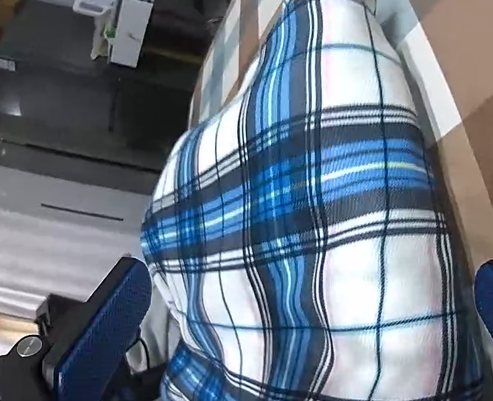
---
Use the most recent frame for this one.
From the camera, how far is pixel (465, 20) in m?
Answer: 0.14 m
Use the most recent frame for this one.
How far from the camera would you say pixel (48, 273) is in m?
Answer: 3.10 m
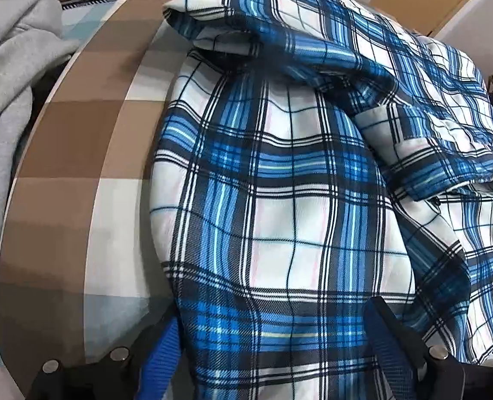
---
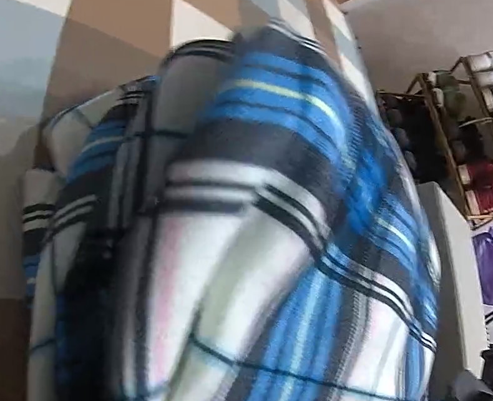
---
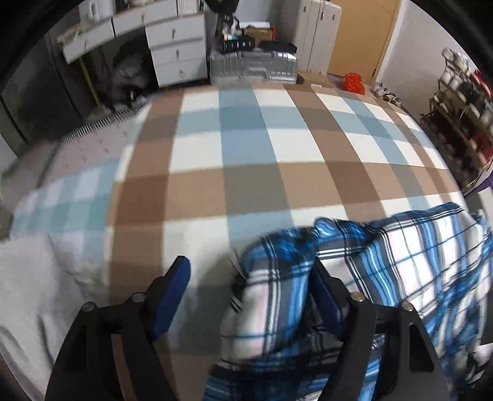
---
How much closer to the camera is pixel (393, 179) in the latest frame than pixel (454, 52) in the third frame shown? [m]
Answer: 1.40 m
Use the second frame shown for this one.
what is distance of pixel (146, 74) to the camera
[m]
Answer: 0.14 m
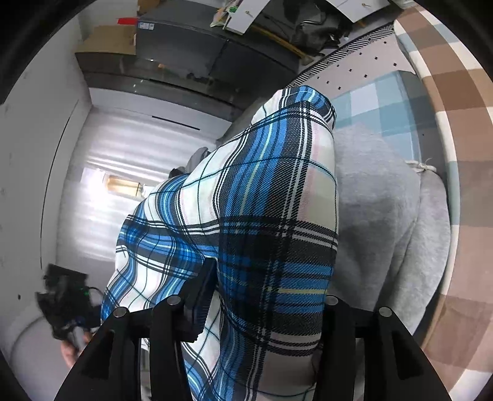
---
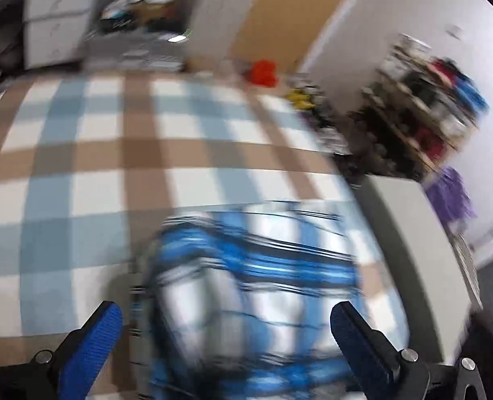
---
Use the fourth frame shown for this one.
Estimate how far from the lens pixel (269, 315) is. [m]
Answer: 0.08 m
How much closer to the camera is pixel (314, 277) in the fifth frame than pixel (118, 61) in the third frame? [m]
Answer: 0.14 m
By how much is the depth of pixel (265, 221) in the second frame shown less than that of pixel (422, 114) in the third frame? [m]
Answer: 1.33 m
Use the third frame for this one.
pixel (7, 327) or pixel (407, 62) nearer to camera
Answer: pixel (7, 327)
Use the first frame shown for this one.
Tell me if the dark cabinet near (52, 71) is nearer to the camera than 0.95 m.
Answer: no
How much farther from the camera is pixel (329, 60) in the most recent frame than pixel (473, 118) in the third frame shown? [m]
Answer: 0.45 m
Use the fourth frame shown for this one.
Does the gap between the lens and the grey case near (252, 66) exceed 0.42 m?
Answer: yes
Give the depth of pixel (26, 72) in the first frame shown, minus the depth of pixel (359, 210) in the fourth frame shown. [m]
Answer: 1.56 m
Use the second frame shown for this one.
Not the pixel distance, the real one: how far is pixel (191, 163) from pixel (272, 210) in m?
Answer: 0.04 m
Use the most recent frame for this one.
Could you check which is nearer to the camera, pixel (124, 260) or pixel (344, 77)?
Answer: pixel (124, 260)
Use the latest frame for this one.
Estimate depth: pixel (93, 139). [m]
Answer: 0.28 m
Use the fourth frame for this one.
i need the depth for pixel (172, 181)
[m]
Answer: 0.16 m
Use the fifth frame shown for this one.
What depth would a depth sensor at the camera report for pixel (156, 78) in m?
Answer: 1.42 m
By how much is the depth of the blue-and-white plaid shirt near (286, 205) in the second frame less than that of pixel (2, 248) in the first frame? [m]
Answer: 2.85 m
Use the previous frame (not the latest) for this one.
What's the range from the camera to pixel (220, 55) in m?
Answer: 1.10 m
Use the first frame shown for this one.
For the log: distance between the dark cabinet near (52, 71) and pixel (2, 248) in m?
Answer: 2.05 m
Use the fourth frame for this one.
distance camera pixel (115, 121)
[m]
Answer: 0.86 m
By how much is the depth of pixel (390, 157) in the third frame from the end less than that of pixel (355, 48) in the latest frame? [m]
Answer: 1.32 m
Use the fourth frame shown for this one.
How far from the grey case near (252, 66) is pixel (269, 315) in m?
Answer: 0.92 m
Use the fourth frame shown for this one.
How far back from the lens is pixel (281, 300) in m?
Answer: 0.09 m
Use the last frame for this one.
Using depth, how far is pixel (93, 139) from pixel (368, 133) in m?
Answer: 1.45 m
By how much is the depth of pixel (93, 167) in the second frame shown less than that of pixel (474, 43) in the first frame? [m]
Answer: 0.03 m
